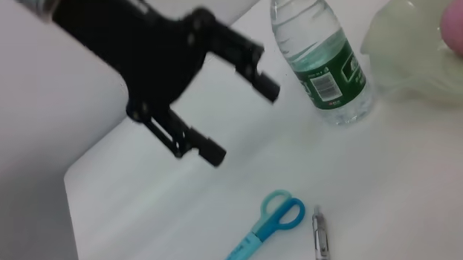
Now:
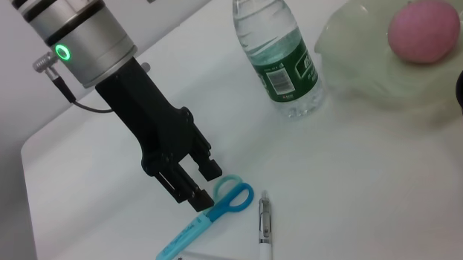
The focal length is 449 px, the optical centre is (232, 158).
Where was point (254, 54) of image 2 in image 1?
[296, 60]
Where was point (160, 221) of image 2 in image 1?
[207, 243]
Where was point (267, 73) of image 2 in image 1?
[312, 79]
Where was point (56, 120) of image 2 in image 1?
[96, 145]
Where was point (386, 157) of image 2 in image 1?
[453, 160]
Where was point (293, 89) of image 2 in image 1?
[340, 94]
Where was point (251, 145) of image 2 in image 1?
[298, 157]
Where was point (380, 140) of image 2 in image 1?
[443, 142]
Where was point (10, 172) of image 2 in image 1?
[54, 200]
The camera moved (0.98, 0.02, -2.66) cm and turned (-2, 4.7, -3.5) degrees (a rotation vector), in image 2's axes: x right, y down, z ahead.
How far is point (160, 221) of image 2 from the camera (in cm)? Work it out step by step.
Match in image 1: (207, 243)
Lens distortion: small
With the camera's turn undone = (207, 243) rotated by (2, -4.7, 3.5) degrees = (165, 225)
Shift in x = 165 - 160 = 5 px, too small to triangulate
Depth ≈ 50.2 cm
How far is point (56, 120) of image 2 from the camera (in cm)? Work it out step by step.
Match in image 1: (96, 145)
Lens distortion: small
With the camera's turn undone = (96, 145) rotated by (2, -4.7, 3.5) degrees = (56, 119)
Shift in y = 119 - 120 = -1 px, too small to triangulate
Depth ≈ 81.2 cm
